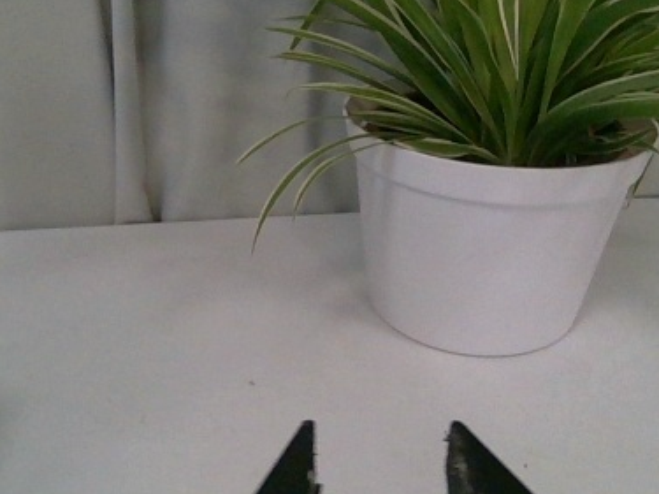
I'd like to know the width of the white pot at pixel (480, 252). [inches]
I'd put it at 5.5 inches.
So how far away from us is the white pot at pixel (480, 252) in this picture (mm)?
Roughly 382 millimeters.
